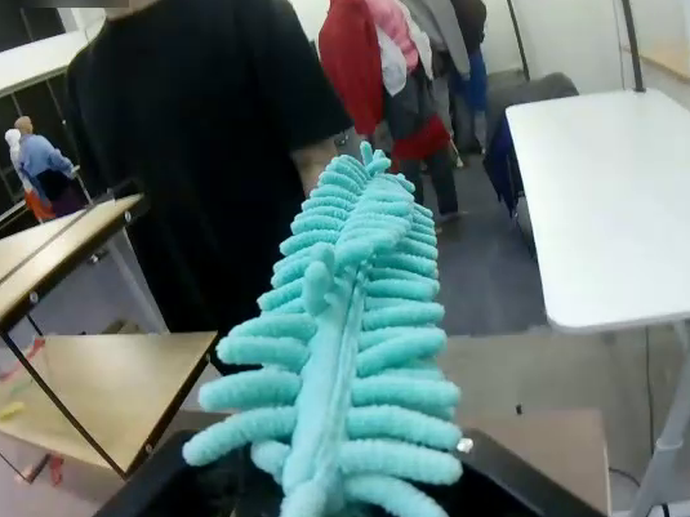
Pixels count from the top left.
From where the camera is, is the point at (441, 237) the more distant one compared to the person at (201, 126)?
Yes

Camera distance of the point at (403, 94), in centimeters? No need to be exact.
218cm

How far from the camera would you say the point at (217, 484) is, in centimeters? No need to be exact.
10cm

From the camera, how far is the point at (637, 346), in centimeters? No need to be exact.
142cm

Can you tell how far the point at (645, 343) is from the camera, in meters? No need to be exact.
1.41m

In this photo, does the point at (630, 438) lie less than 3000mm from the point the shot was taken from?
Yes

